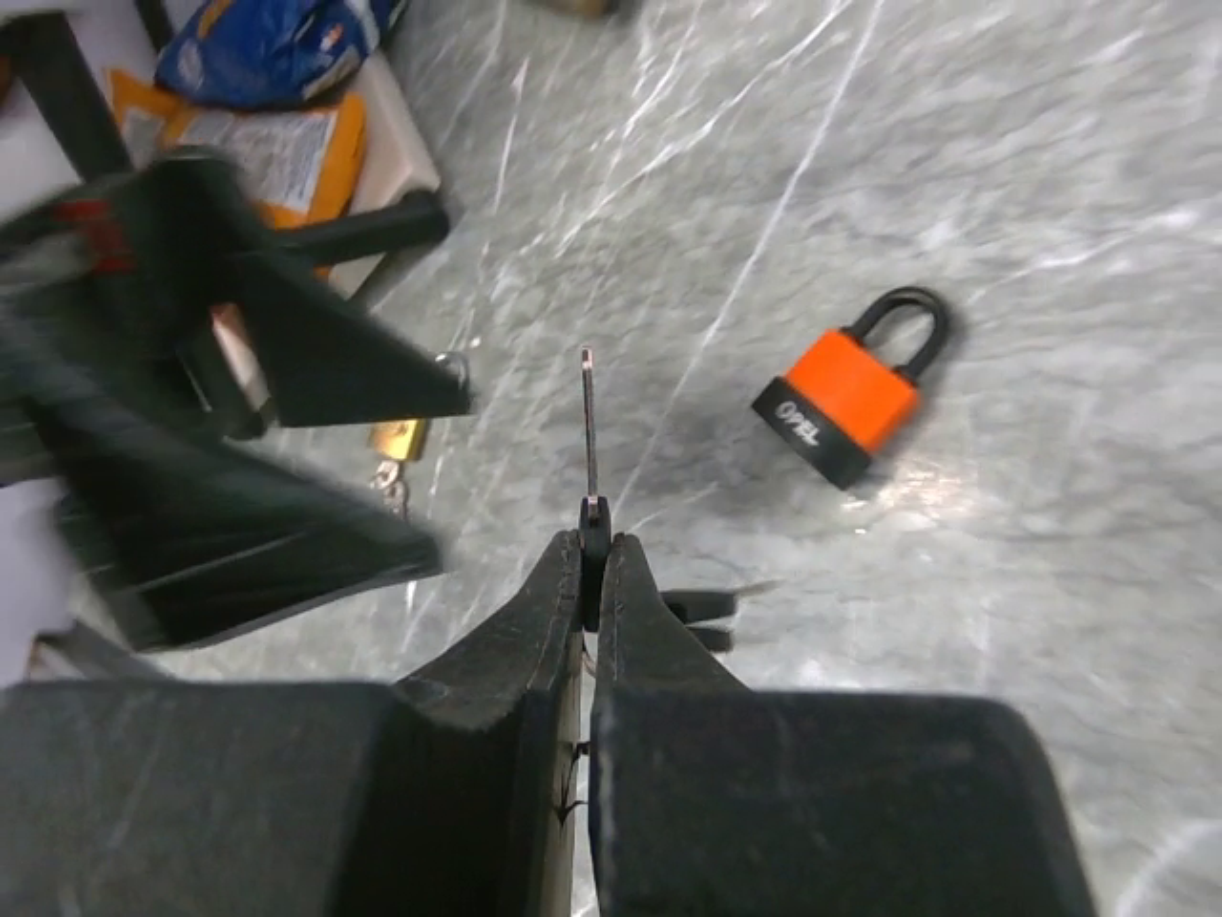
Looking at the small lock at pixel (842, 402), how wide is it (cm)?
4.1

